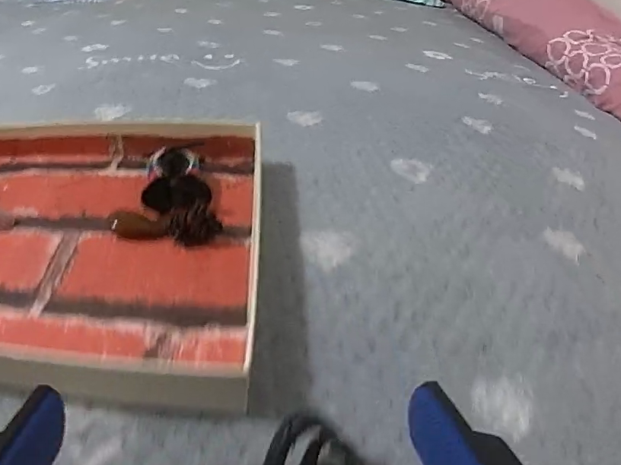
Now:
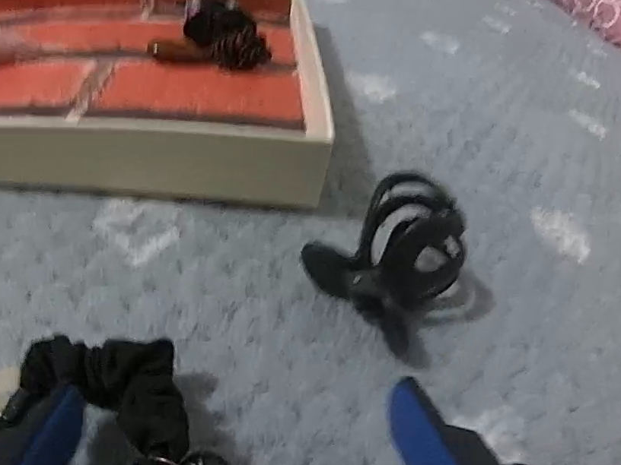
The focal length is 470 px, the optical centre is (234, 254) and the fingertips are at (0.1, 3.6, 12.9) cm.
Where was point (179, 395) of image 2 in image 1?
out of view
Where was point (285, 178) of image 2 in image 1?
[213, 397]
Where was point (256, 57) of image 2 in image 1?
[207, 232]
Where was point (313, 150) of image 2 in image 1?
[233, 380]
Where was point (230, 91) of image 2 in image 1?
[180, 276]
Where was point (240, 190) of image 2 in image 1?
[176, 401]
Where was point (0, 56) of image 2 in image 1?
out of view
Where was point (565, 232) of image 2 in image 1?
[507, 405]
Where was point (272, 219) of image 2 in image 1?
[204, 426]
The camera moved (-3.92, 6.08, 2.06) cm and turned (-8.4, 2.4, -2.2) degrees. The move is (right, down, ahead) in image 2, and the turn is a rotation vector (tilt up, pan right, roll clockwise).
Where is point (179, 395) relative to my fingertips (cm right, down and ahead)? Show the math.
In image 1: out of view, so can't triangulate
Depth by eye ~ 12.0 cm
Right of the camera = (x - centre x) * depth / focal length = (179 - 234) * 12.0 / 470 = -1.4 cm
Down from the camera = (y - centre y) * depth / focal length = (395 - 254) * 12.0 / 470 = 3.6 cm
From the fingertips = (right, down, depth) - fingertips = (-1.4, 3.6, 12.0) - (0.1, 3.6, 12.9) = (-1.5, 0.0, -0.9) cm
Would closing now pinch that exact spot? yes
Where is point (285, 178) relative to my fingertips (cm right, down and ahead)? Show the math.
In image 1: (213, 397)
Lens distortion: small
Corrected for the turn = (213, 397) rotated by (8.4, -2.4, 2.2) degrees = (190, 323)
Disparity in y = 323 - 178 = 145 px
Pixels from centre = 323 - 254 = 69 px
Depth = (focal length * move down - pixels from centre * move ahead) / disparity = (470 * 6.08 - 69 * 2.06) / 145 = (2857.6 - 142.14) / 145 = 2715.46 / 145 = 18.7 cm
Right of the camera = (x - centre x) * depth / focal length = (285 - 234) * 18.7 / 470 = 2.0 cm
Down from the camera = (y - centre y) * depth / focal length = (178 - 254) * 18.7 / 470 = -3.0 cm
From the fingertips = (right, down, depth) - fingertips = (2.0, -3.0, 18.7) - (0.1, 3.6, 12.9) = (1.9, -6.6, 5.8) cm
Would closing now pinch that exact spot? no
